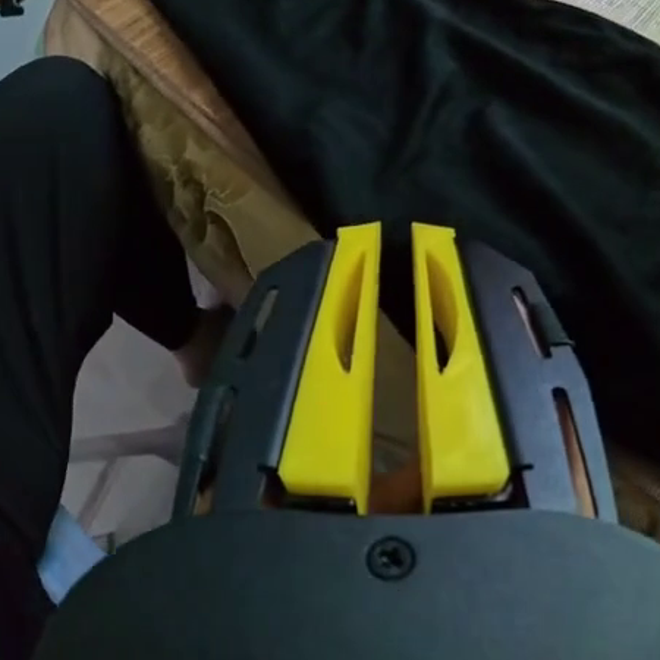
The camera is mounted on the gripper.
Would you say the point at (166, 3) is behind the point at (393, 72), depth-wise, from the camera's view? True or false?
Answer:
True
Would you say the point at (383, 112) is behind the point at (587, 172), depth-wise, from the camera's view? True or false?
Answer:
True
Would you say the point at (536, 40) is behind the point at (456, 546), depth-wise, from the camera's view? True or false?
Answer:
True
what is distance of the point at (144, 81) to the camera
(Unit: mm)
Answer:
305 millimeters
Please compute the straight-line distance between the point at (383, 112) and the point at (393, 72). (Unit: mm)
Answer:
40 millimeters
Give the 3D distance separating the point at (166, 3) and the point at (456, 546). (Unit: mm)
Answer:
486 millimeters
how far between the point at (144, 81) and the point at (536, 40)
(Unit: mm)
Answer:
338 millimeters
